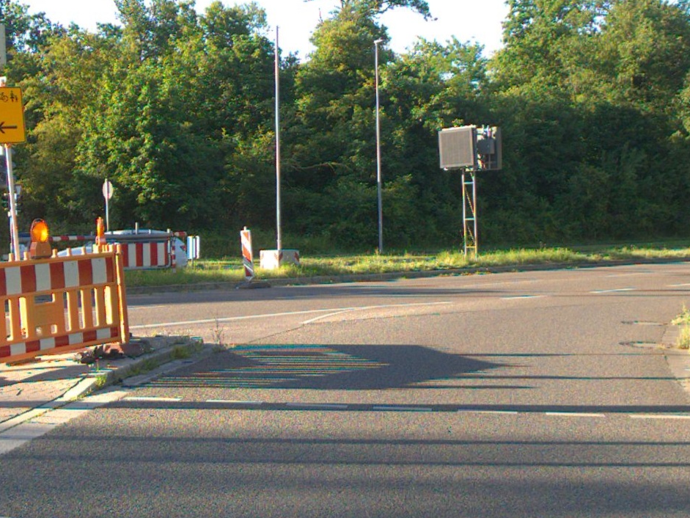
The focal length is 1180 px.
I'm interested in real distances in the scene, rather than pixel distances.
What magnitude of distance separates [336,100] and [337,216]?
7633 millimetres

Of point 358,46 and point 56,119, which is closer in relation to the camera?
point 56,119

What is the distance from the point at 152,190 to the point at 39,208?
818 centimetres

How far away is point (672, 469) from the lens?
25.2 ft

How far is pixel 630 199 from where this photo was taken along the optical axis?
73.5 metres

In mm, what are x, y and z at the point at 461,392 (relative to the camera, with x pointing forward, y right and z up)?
(10721, 1025, -1125)

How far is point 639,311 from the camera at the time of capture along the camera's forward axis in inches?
782

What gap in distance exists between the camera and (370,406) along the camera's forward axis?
9.86 metres

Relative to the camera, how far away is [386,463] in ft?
25.2

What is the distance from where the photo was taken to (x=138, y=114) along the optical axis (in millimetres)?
55127

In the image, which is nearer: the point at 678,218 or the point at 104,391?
the point at 104,391

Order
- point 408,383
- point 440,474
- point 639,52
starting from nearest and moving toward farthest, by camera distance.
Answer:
point 440,474 → point 408,383 → point 639,52

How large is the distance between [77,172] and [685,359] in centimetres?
4470

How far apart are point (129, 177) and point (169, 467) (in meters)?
47.9

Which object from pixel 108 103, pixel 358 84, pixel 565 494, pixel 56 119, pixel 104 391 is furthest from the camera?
pixel 358 84

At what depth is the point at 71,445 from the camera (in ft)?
26.0

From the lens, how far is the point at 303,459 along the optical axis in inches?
302

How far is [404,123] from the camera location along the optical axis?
66.2 meters

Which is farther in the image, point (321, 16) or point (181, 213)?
point (321, 16)

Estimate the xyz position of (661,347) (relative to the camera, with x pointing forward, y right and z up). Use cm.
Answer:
(1454, 373, -98)

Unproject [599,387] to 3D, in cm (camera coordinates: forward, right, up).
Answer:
(1118, 231, -112)

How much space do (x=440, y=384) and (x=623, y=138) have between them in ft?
224

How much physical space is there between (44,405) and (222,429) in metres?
1.73
